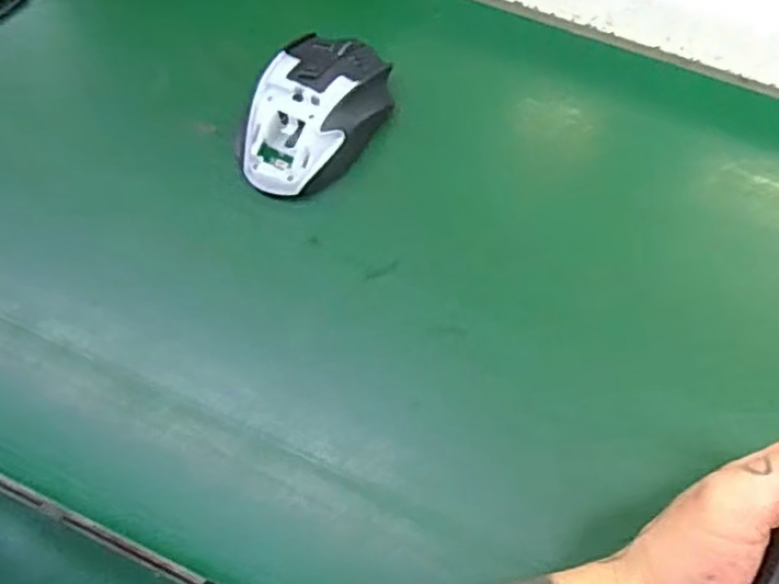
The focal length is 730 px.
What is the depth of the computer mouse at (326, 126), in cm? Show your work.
Opposite edges: (309, 33), (309, 195)
Actual size ≈ 9.8 cm
Size in pixels = 195 - 33 = 162 px
Distance from the camera = focal length × actual size / size in pixels = 730 × 9.8 / 162 = 44.2 cm
